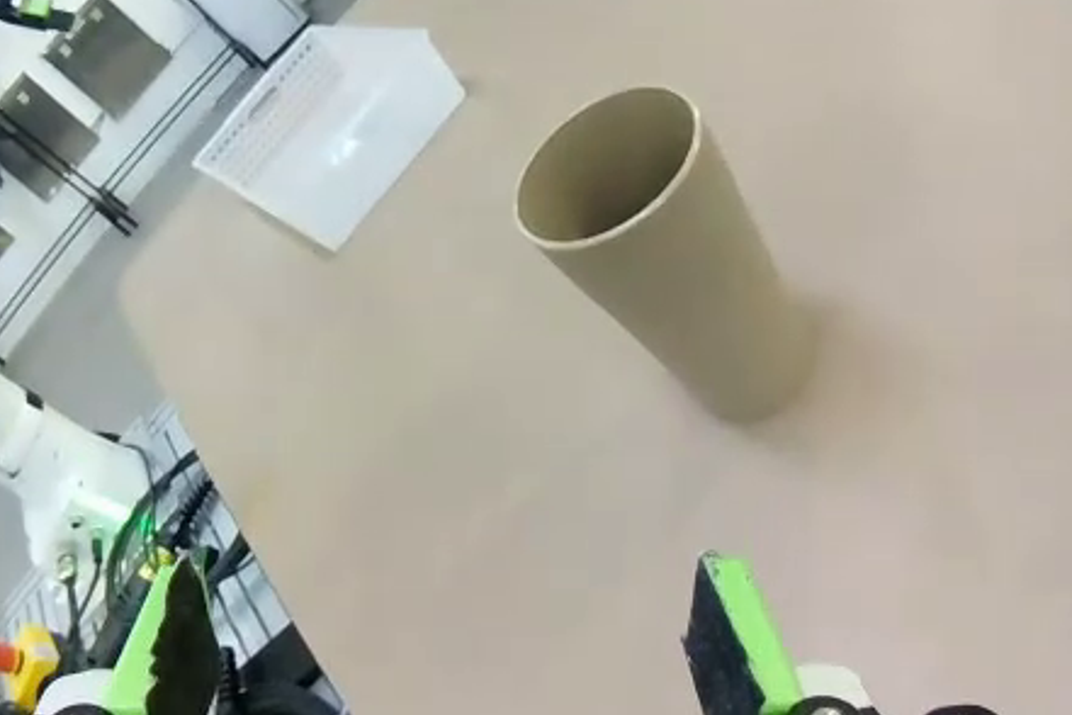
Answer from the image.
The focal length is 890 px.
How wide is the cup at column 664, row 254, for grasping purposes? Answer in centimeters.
7.3 centimetres
